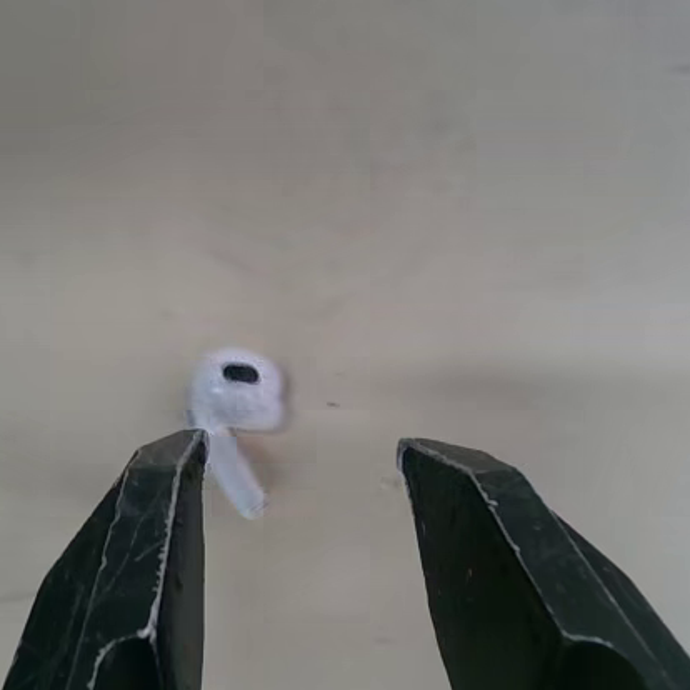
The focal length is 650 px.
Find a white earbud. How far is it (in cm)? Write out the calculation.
Location: (235, 390)
Edge pixels: (230, 501), (240, 350)
Apparent size = √((240 - 230)² + (501 - 350)²) = 151 px
True size ≈ 2.6 cm
Distance from the camera = focal length · true size / apparent size = 650 · 2.6 / 151 = 11.2 cm
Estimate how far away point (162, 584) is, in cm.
6.3
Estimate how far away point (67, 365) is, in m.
0.112
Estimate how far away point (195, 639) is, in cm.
7.4
